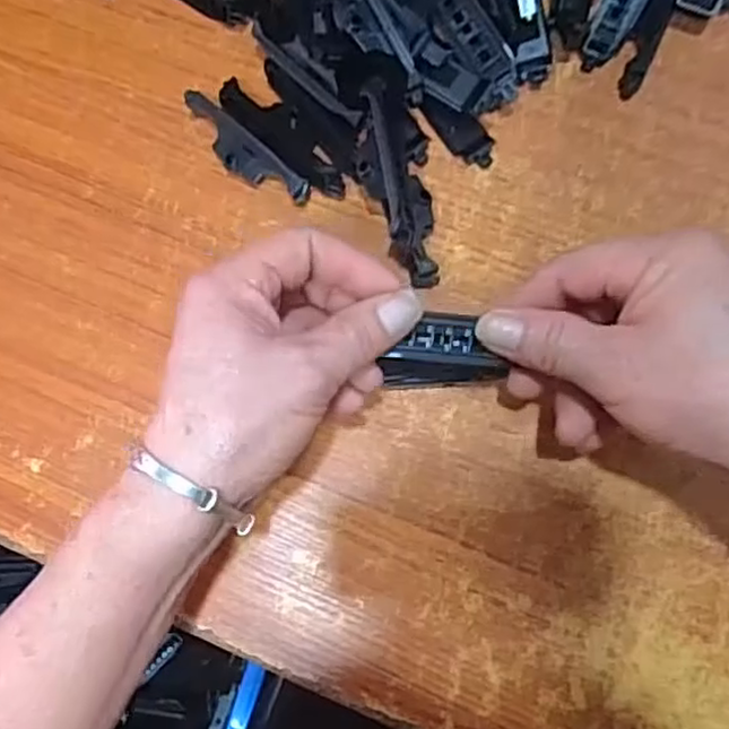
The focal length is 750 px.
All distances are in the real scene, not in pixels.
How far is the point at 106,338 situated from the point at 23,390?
0.051m

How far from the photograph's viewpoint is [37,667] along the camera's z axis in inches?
9.40

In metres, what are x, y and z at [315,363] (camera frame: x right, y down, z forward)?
(-0.019, 0.000, 0.277)

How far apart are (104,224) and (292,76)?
120mm

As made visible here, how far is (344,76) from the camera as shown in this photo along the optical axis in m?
0.384

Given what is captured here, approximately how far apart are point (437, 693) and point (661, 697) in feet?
0.320

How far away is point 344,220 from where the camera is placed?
39.5 cm

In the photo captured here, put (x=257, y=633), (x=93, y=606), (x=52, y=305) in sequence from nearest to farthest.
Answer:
(x=93, y=606) < (x=257, y=633) < (x=52, y=305)

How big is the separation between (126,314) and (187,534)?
0.524 ft

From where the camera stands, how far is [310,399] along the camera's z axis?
0.273 m

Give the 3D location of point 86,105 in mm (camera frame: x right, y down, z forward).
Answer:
(-151, -137, 409)

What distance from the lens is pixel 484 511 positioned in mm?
358

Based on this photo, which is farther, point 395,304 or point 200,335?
point 395,304

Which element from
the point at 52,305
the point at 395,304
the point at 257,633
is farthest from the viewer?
the point at 52,305

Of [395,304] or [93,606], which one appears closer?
[93,606]

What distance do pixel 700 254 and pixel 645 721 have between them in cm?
20.3

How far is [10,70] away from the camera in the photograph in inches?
16.23

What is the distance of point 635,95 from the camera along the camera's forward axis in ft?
1.342

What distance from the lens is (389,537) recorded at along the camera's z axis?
1.162 ft

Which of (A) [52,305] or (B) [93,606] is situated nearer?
(B) [93,606]

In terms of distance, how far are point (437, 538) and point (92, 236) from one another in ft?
0.770

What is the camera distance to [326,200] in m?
0.395

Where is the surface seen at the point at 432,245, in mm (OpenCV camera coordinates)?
(31, -57, 390)
